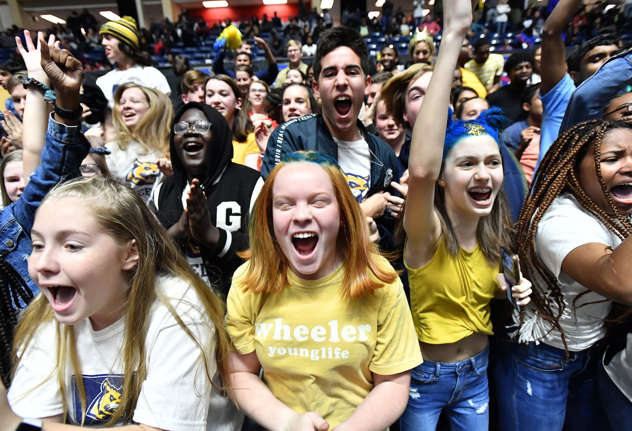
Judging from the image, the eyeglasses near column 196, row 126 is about 127mm long.
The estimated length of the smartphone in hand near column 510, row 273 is 162mm.
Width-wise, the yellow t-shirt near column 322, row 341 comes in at 444mm.
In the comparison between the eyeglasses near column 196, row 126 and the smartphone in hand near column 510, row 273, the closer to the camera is the smartphone in hand.
